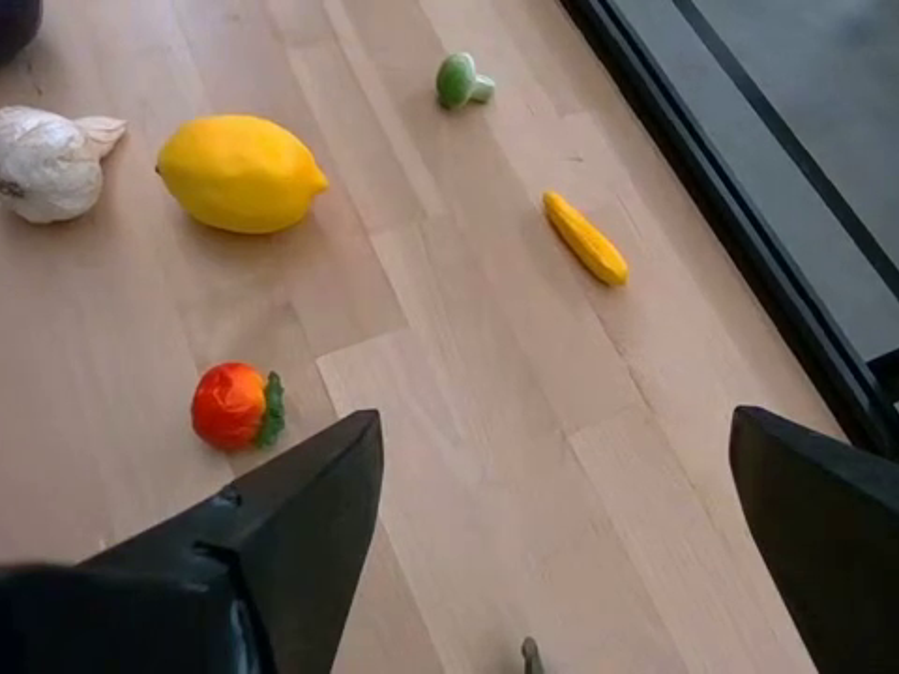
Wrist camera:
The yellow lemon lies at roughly 10 inches from the camera.
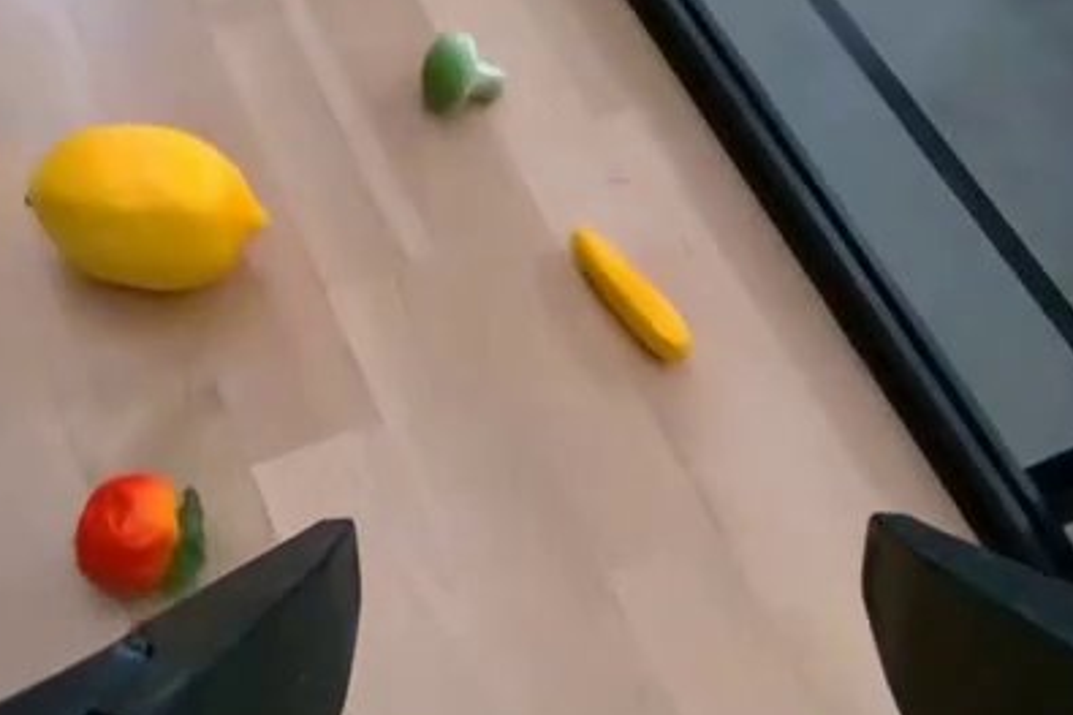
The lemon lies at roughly 11 inches from the camera.
